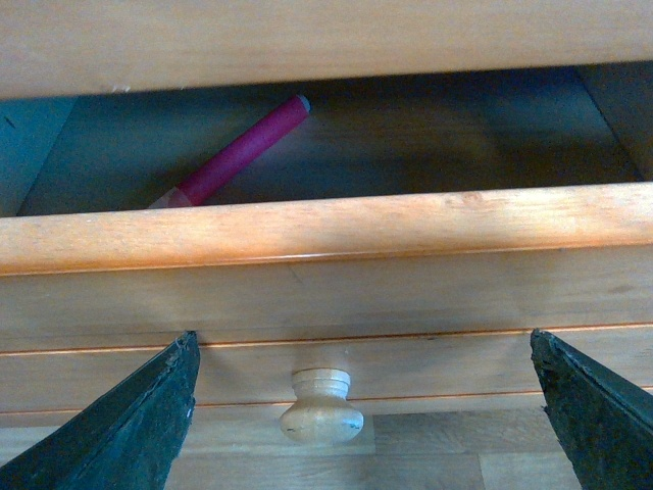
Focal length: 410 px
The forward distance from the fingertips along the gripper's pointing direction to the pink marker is 13.9 cm.
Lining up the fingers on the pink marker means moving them 5.5 cm left and 0.6 cm up.
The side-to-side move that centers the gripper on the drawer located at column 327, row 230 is 0.8 cm left.
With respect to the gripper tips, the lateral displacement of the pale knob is 0.9 cm left.
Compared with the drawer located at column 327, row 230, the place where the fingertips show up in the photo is lower.
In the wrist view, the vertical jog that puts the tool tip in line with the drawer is 3.8 cm up.
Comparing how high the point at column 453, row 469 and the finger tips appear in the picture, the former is lower.
